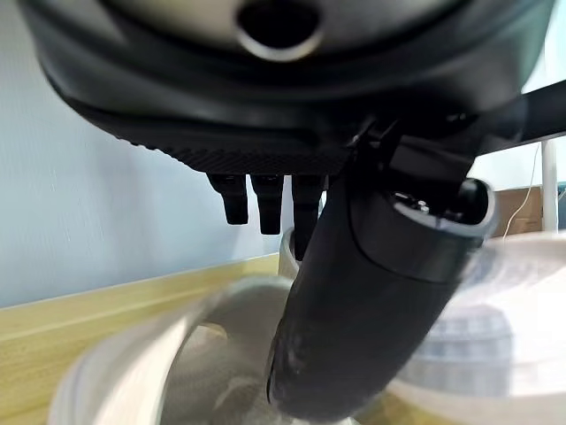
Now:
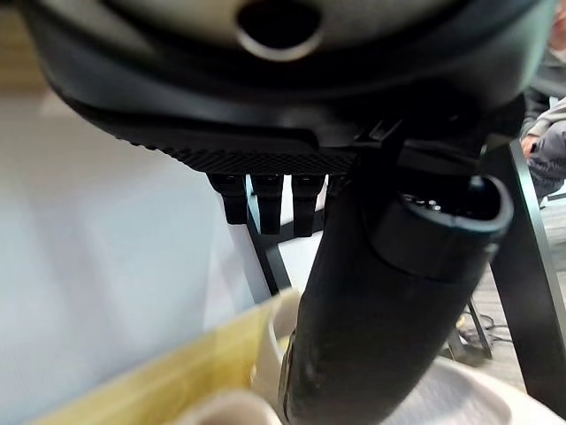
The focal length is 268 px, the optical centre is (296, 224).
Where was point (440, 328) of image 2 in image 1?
on the gripper
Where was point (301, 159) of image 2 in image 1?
on the gripper
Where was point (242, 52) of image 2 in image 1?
on the gripper
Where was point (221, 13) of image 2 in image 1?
on the gripper
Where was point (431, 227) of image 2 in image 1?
on the gripper
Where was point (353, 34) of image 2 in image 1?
on the gripper
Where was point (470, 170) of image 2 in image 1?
on the gripper
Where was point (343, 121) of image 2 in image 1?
on the gripper
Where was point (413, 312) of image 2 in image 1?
on the gripper
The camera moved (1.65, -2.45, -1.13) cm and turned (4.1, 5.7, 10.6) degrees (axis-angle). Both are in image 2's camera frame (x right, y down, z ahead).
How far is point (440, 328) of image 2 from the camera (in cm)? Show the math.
Same point in image 1: it moves with the camera, so can't triangulate
Depth by eye ≈ 6.5 cm
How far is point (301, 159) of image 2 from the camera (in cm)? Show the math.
Same point in image 1: it moves with the camera, so can't triangulate
Depth by eye ≈ 7.2 cm
